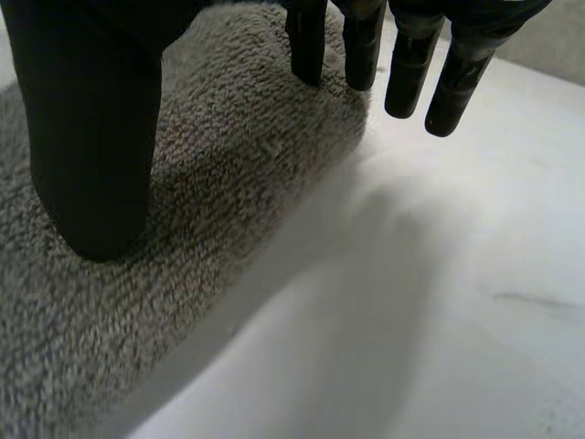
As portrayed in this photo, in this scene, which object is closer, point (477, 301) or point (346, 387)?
point (346, 387)

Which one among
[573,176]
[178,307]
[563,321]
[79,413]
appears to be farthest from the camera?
[573,176]

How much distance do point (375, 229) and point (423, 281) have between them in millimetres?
37

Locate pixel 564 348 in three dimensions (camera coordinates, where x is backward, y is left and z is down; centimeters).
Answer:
(-14.7, -11.3, 5.5)

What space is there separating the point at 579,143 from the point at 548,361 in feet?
0.891

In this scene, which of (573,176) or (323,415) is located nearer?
(323,415)

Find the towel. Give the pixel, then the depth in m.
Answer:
(211,183), 0.140 m

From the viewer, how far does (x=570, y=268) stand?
18.6 centimetres

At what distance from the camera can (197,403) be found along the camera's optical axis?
0.110 meters

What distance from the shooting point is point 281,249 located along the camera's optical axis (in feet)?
0.543

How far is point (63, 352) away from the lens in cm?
11.4

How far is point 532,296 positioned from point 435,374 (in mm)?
74

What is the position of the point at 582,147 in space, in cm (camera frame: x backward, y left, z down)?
(-31.6, -26.0, -6.1)

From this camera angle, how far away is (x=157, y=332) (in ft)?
0.405

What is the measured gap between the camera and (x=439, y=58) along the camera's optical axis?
0.480m

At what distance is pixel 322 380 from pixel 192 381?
0.141ft

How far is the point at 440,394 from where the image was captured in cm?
12.4

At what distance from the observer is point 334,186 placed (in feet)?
0.691
